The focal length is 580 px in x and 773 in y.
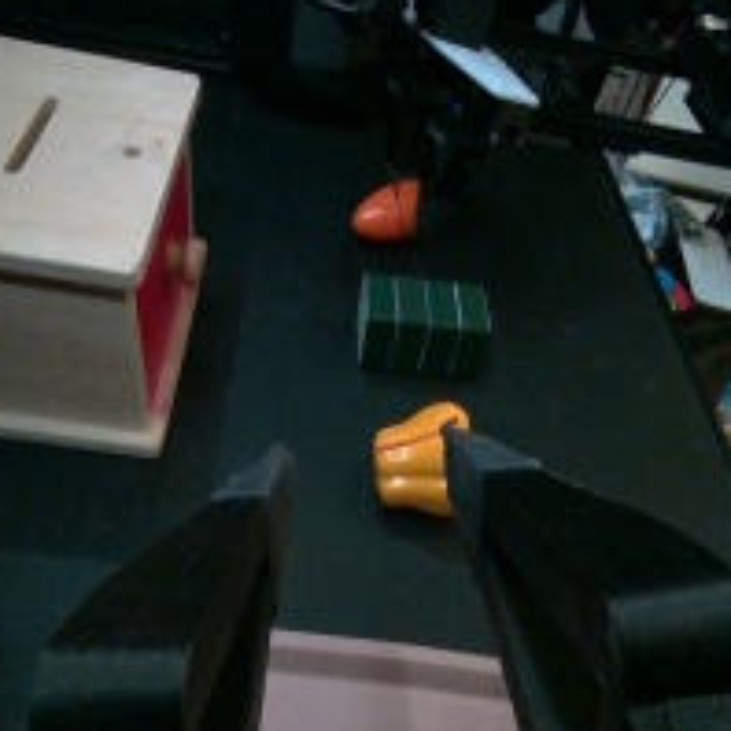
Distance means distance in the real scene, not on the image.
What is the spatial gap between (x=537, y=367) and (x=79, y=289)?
299 millimetres

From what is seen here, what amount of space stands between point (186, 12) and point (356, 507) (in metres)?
0.481

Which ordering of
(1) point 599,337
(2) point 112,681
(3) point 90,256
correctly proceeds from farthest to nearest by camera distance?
(1) point 599,337
(3) point 90,256
(2) point 112,681

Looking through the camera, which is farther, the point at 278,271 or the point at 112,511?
the point at 278,271

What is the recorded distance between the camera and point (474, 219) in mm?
502

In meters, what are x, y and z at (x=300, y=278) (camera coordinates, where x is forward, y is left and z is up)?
(0.428, 0.048, 0.048)

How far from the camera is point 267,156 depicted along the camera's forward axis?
50.3cm

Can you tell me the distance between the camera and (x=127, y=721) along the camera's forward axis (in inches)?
2.65

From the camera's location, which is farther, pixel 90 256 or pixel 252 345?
pixel 252 345

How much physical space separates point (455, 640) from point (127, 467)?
19.4cm

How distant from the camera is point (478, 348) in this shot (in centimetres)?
38.3

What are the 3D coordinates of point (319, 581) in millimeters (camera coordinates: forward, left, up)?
(306, 25, -86)

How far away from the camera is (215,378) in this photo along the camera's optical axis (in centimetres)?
36.7

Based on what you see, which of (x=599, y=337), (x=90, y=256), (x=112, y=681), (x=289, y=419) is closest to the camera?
(x=112, y=681)

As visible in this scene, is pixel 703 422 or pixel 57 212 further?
pixel 703 422

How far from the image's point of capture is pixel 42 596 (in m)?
0.279

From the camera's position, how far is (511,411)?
1.284 ft

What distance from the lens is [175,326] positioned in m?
0.359

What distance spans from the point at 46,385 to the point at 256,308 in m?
0.144

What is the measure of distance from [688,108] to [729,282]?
0.226 meters

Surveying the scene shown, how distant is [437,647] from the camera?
0.297 meters

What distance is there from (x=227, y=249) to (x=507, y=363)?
21.6 cm

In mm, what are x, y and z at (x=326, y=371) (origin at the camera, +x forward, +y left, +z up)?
(384, 26, -3)
